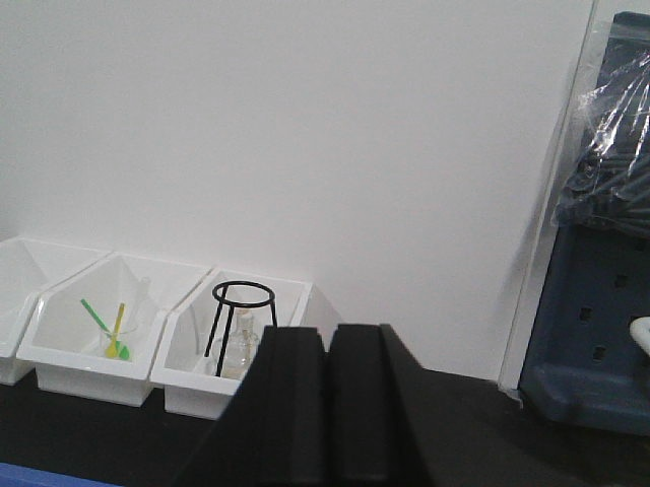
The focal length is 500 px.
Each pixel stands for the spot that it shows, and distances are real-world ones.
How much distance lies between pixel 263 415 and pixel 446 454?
3.0 centimetres

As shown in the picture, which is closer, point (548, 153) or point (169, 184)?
point (548, 153)

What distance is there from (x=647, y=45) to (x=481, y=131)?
220 mm

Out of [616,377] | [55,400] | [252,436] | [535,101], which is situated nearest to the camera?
[252,436]

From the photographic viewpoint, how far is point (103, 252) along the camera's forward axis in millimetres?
796

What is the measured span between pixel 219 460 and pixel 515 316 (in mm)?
766

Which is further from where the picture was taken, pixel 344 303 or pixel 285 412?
pixel 344 303

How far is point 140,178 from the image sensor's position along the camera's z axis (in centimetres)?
76.8

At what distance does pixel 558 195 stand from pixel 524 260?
10.7cm

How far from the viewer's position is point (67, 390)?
24.07 inches

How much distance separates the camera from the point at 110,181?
77.3cm

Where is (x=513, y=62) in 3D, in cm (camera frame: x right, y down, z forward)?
(25.7, -22.8, 69.0)

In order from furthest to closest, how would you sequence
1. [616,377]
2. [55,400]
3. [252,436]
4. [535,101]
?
[616,377], [535,101], [55,400], [252,436]

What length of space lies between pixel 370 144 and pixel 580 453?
19.34 inches

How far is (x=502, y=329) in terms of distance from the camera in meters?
0.78

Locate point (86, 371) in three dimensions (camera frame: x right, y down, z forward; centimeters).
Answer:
(-27.3, 16.4, 58.5)

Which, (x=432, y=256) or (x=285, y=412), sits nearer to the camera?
(x=285, y=412)

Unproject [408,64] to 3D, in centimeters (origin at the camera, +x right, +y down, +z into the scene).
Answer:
(11.7, -22.9, 70.0)

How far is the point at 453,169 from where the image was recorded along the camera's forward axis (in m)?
0.73

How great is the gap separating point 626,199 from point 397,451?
0.66 m

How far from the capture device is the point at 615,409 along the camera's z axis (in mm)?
676

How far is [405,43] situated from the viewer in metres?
0.69

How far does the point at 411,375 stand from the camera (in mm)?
95
